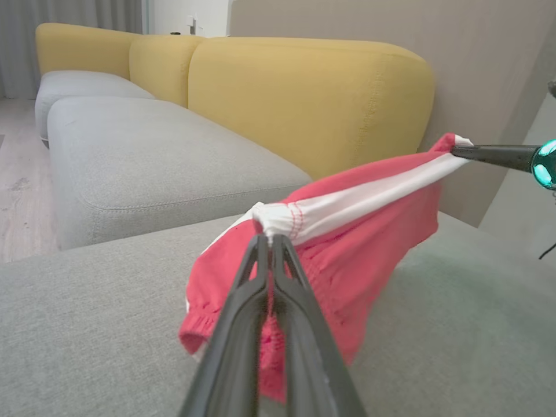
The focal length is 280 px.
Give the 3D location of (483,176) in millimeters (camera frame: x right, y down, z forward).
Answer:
(575, -88, 798)

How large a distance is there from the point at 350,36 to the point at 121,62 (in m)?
1.941

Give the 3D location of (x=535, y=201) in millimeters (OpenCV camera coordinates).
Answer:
(809, -23, 886)

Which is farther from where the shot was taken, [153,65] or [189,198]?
[153,65]

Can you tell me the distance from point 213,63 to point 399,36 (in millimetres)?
733

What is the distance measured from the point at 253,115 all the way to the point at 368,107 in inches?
17.93

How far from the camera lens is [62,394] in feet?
0.516

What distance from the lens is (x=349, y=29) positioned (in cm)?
103.4

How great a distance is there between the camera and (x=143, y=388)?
0.553ft

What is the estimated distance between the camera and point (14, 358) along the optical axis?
0.171m

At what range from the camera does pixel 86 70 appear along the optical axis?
2023 mm

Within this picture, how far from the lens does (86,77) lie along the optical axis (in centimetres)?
177.2

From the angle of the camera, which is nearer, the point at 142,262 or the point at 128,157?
the point at 142,262

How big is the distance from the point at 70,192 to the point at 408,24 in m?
1.011

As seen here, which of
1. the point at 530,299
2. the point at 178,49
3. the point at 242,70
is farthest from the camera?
the point at 178,49

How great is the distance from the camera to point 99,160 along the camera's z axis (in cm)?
57.6

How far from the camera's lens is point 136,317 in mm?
217

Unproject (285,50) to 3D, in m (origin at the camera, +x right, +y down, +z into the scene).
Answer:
(0.025, -0.491, 0.895)

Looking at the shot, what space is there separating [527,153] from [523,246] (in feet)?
2.886

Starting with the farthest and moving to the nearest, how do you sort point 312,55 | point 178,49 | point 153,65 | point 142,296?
point 153,65, point 178,49, point 312,55, point 142,296

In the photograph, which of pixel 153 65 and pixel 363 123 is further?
pixel 153 65

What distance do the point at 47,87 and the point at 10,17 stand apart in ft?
5.634

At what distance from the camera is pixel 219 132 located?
3.017 feet
